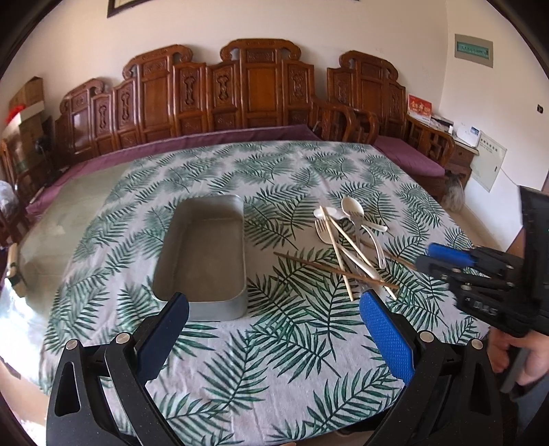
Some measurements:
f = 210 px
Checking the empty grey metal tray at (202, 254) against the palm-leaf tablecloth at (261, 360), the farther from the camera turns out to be the empty grey metal tray.
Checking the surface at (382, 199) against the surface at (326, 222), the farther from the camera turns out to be the surface at (382, 199).
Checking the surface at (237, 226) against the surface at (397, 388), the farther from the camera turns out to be the surface at (237, 226).
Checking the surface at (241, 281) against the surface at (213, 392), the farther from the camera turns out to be the surface at (241, 281).
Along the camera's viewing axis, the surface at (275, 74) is 107 centimetres out.
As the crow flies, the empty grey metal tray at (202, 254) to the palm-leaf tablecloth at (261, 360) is 19 centimetres.
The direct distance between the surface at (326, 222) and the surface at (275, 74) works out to 122 centimetres.
